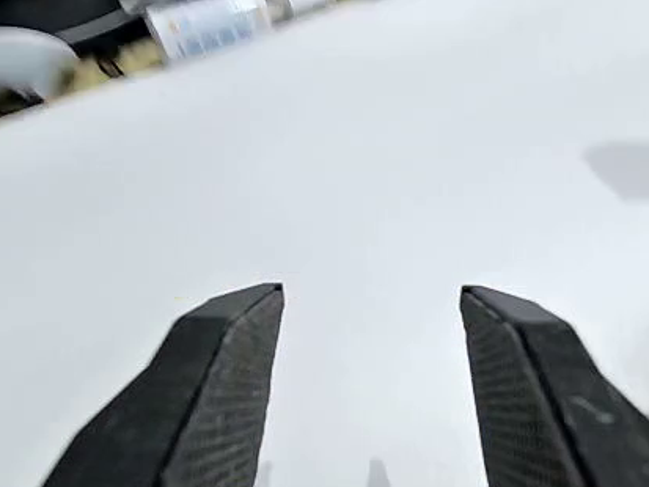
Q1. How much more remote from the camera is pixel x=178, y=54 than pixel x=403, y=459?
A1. 260 millimeters.

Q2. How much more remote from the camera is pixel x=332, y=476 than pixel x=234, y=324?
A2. 104 millimeters.

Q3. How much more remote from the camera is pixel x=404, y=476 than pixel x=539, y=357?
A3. 110 millimeters.

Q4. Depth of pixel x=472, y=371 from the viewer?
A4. 88 millimeters.

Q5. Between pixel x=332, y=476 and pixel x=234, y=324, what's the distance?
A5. 131 millimeters.

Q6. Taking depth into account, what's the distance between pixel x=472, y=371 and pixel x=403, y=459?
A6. 107 millimeters.

